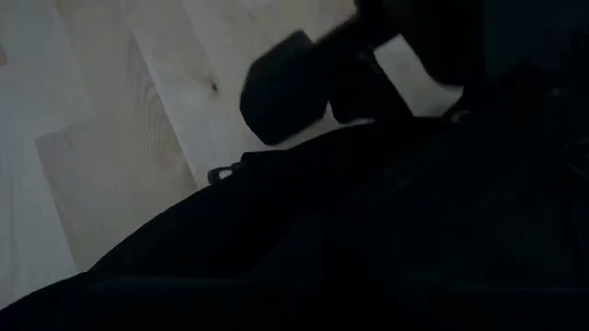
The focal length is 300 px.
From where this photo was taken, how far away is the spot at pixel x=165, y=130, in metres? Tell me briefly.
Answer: Estimated at 0.210 m.
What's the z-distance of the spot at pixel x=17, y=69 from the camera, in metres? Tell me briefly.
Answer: About 0.214 m from the camera.
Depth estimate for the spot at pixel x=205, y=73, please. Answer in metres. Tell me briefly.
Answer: 0.221 m from the camera.
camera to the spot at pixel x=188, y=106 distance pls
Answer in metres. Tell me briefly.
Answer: It's roughly 0.214 m from the lens.
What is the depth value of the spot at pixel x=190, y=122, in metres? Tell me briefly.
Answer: Depth: 0.212 m.
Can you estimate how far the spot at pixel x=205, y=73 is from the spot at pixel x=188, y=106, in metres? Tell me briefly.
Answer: They're about 0.029 m apart.
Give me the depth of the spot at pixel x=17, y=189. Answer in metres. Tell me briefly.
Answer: 0.196 m from the camera.
